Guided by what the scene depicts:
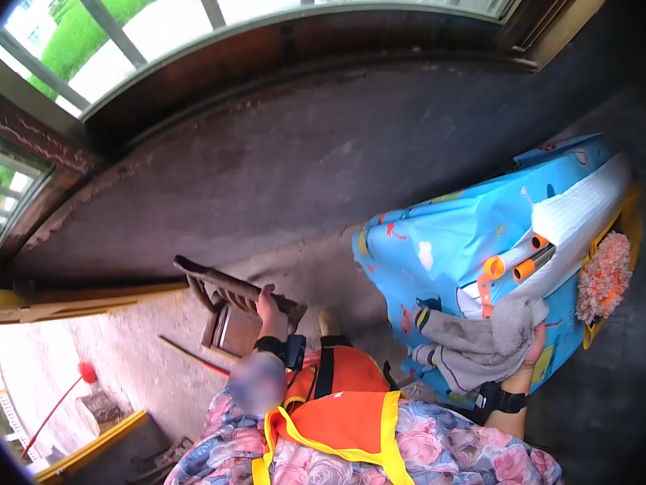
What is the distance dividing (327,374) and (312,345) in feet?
2.529

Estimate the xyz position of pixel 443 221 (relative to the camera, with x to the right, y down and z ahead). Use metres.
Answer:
(0.193, -0.032, 0.362)

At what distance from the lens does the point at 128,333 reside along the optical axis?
1.162 metres

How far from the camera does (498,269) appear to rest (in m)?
0.309

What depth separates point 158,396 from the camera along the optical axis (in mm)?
1129

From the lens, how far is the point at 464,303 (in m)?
0.373

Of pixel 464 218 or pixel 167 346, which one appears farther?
pixel 167 346

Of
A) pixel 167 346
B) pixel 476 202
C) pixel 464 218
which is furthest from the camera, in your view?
pixel 167 346

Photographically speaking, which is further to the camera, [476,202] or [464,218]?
[464,218]

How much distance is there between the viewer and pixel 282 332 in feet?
1.591

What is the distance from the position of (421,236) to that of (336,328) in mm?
886

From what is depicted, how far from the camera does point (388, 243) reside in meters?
0.581

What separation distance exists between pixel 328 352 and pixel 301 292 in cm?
65.3

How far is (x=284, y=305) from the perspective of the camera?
573mm

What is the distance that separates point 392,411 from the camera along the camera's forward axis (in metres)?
0.227

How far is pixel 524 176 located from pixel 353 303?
1.016 metres

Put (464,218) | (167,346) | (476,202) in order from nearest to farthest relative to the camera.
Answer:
1. (476,202)
2. (464,218)
3. (167,346)

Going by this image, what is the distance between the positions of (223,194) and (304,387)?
1.185ft

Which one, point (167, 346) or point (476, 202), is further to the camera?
point (167, 346)

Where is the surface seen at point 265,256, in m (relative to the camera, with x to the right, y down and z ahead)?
(-0.289, 0.073, 1.242)

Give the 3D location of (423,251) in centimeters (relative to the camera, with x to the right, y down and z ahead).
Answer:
(18.4, 1.8, 42.9)

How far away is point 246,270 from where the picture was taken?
1.216 meters

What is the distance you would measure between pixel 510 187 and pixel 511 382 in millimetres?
314
